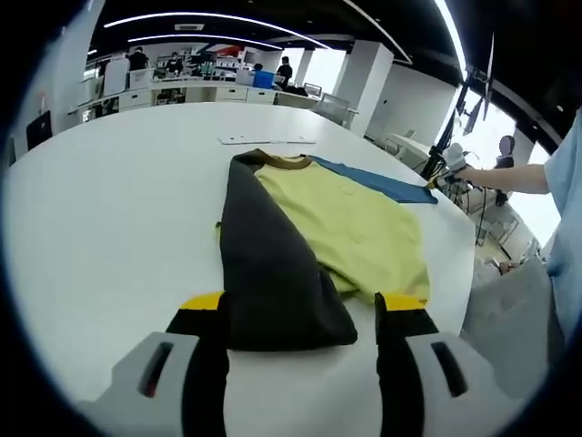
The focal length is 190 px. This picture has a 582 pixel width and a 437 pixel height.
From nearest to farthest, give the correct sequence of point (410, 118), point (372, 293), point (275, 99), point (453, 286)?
point (372, 293) < point (453, 286) < point (275, 99) < point (410, 118)

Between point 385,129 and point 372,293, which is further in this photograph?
point 385,129

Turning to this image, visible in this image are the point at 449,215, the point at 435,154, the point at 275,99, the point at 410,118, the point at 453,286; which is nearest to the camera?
the point at 453,286

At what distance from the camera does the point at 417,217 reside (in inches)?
15.47

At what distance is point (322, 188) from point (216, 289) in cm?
25.4

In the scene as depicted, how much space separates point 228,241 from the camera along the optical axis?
0.615 ft

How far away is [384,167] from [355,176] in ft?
0.799

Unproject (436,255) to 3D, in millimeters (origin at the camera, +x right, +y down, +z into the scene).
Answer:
(262, 79, 296)

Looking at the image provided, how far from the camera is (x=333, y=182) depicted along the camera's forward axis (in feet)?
1.244

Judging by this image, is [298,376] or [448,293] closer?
[298,376]

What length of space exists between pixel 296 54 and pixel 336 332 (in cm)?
740.1

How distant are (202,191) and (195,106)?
697mm

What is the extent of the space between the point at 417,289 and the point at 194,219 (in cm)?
27.9

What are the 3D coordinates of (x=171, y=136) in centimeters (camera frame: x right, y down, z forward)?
(-32.7, -19.9, 38.0)

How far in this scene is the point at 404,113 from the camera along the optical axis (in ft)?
12.641

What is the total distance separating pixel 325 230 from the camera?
0.256 meters

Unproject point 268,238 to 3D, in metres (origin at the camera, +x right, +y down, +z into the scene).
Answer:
(-0.031, 0.024, 0.188)

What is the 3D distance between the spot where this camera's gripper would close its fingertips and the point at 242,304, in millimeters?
54

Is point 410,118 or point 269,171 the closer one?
point 269,171

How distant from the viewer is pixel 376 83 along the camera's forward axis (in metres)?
3.433

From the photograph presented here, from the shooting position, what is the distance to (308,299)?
0.447ft

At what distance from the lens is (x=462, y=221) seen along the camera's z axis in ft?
1.620

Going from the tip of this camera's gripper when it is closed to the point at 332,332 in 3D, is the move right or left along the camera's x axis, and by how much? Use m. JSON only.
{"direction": "right", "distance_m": 0.027}

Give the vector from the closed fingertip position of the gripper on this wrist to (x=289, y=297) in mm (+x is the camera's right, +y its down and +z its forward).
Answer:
(-5, 14, 16)

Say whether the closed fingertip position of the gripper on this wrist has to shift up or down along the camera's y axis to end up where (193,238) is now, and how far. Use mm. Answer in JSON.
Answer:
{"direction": "up", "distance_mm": 24}

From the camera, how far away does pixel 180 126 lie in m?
0.442

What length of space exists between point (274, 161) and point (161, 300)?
309 mm
